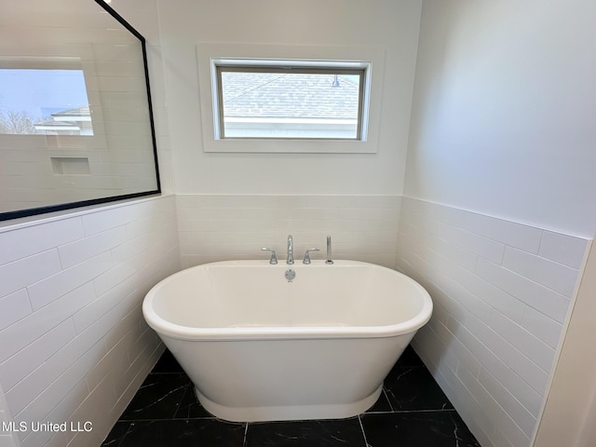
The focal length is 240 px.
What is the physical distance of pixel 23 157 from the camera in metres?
1.42

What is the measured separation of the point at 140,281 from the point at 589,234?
6.43 ft

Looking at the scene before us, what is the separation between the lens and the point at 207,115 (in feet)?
5.56

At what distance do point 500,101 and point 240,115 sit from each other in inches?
61.3

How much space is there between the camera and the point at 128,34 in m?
1.50

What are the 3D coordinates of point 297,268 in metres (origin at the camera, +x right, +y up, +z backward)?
(0.00, -0.32, -1.73)

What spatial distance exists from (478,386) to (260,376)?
104 centimetres

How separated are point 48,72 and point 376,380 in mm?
2532

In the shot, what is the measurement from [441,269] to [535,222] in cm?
59

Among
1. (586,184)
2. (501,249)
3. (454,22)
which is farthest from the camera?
(454,22)

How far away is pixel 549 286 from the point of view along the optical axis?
85cm

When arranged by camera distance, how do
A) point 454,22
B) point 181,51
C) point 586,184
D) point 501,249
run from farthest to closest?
point 181,51, point 454,22, point 501,249, point 586,184

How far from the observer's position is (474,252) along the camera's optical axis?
1179 millimetres

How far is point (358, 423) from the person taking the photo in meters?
1.24

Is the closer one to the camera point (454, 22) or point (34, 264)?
point (34, 264)

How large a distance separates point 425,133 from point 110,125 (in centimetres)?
204

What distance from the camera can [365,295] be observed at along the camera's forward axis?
5.70ft

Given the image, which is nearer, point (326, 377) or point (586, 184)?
point (586, 184)

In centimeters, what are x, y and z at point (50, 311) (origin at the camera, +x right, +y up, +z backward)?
(-91, -32, -89)

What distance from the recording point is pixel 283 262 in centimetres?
178

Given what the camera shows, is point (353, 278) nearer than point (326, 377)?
No

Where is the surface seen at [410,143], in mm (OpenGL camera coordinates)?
(820, 582, -1772)

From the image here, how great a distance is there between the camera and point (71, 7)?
4.50 ft
